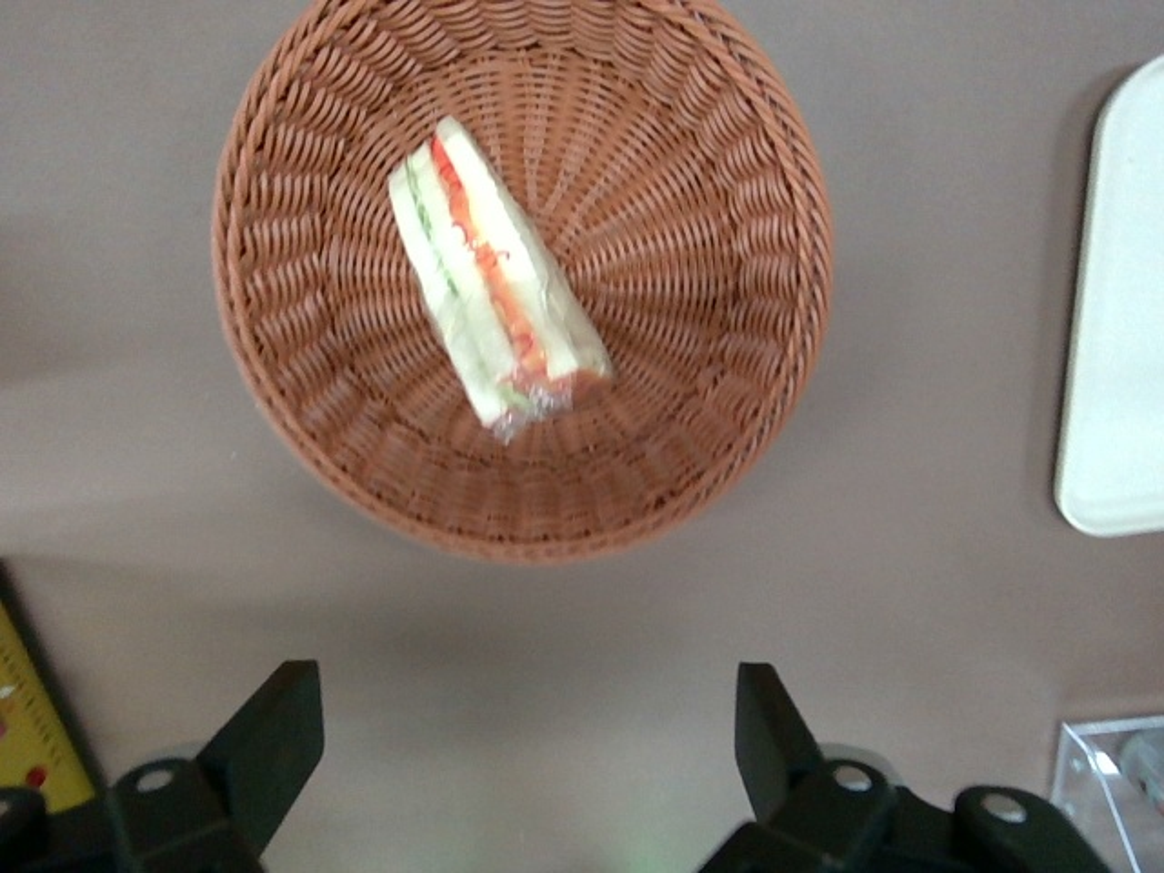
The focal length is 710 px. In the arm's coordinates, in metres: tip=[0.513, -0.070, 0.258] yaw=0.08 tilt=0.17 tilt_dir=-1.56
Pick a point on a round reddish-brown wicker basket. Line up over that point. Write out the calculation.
Round reddish-brown wicker basket: pixel (710, 419)
Going straight down, the gripper lands at: (567, 386)
Gap right in the image: about 0.078 m
Gap up in the image: about -0.011 m
Image right, in the arm's axes = (cos(yaw), sin(yaw)) = (cos(0.08), sin(0.08)) = (0.997, 0.080)
Image up, in the arm's axes = (-sin(yaw), cos(yaw)) = (-0.080, 0.997)
Move = gap right * image right + gap up * image up = 0.078 * (0.997, 0.080) + (-0.011) * (-0.080, 0.997) = (0.079, -0.005) m
Goal = tip + move = (0.513, -0.070) + (0.079, -0.005) = (0.592, -0.075) m
Distance to move = sqrt(0.079^2 + (-0.005)^2) = 0.079 m
Lined up before moving (within 0.02 m)? 0.079 >= 0.02, so no
